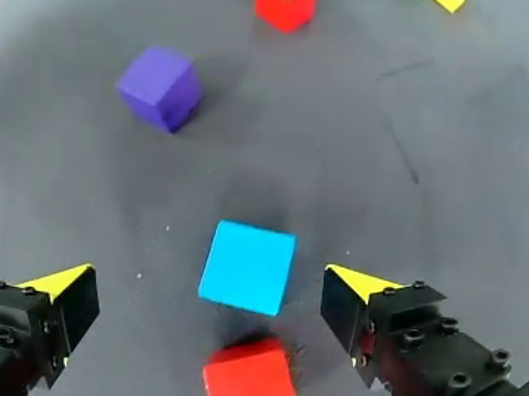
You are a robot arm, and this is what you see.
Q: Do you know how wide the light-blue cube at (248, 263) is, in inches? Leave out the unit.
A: 1.2
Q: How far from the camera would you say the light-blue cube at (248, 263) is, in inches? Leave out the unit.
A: 4.3
